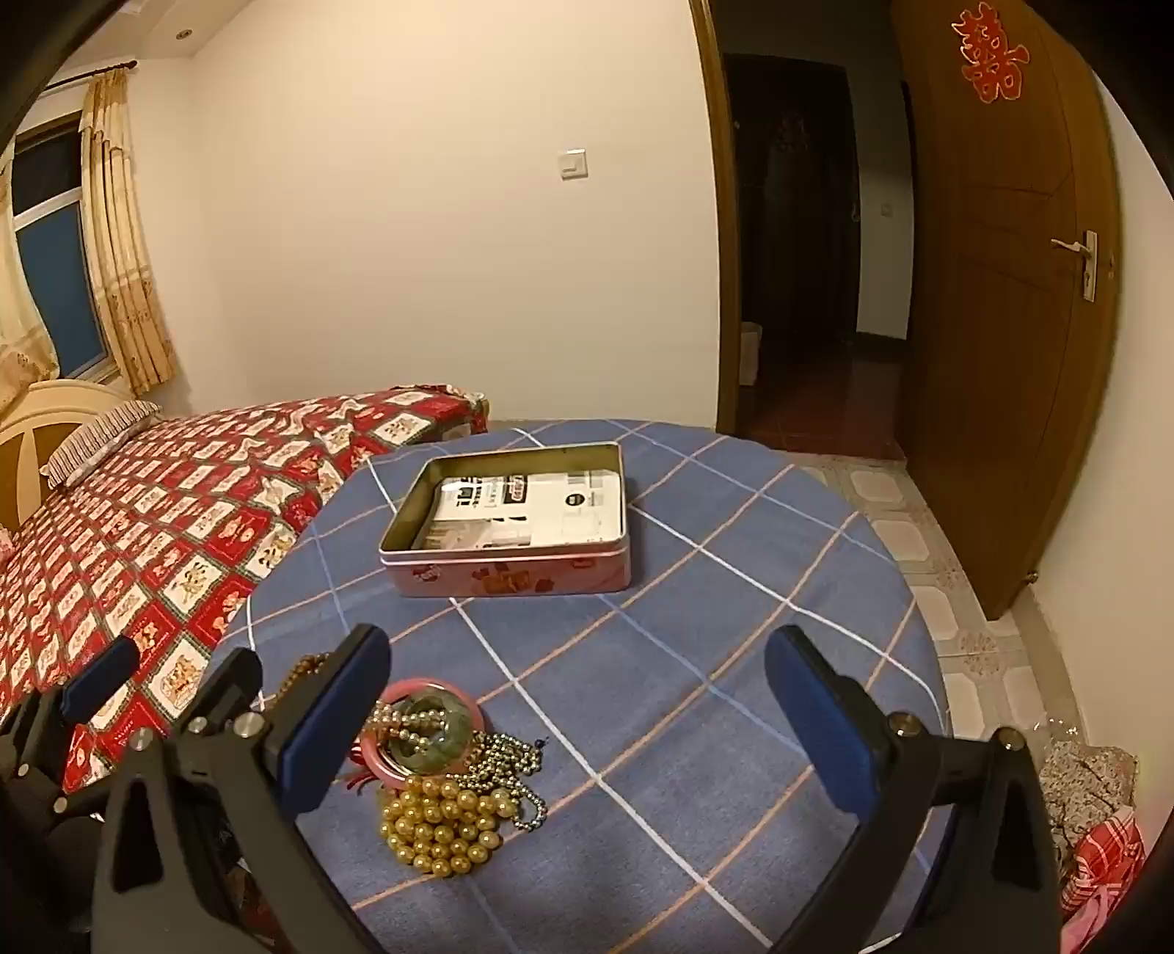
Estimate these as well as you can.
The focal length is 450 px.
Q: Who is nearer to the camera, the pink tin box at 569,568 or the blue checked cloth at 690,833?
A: It looks like the blue checked cloth is nearer.
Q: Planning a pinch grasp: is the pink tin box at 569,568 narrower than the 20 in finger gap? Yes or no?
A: Yes.
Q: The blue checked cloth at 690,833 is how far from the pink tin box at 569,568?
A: Somewhere around 7.8 in.
